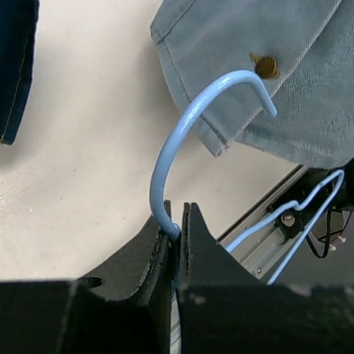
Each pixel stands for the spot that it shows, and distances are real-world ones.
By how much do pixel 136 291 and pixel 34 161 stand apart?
43.2cm

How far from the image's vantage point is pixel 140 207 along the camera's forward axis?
0.511m

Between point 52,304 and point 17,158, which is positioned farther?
point 17,158

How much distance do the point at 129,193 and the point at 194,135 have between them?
0.141 metres

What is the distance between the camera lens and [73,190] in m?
0.476

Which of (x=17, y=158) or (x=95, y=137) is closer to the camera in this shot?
(x=17, y=158)

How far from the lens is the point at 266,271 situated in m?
0.587

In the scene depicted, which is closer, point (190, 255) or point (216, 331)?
point (216, 331)

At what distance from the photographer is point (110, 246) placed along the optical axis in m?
0.484

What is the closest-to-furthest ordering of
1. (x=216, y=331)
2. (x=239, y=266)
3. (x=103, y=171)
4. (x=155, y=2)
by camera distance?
(x=216, y=331) < (x=239, y=266) < (x=103, y=171) < (x=155, y=2)

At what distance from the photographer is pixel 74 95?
50.0 centimetres

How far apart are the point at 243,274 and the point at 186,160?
0.482m

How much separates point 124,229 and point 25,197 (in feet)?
0.424

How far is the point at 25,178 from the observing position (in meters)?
0.453

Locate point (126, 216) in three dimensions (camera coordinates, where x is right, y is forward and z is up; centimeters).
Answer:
(-6.7, 50.1, -5.2)

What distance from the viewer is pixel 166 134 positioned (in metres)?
0.550

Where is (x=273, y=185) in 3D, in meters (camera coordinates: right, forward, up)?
(0.166, 0.626, -0.014)

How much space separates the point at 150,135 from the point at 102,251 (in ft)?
0.579

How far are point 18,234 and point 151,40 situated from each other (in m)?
0.341

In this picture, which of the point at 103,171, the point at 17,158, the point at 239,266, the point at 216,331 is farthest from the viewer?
the point at 103,171

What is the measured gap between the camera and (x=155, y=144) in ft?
1.770

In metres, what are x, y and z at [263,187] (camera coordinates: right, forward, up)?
(0.146, 0.614, -0.018)

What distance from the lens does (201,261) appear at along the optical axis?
0.284 ft
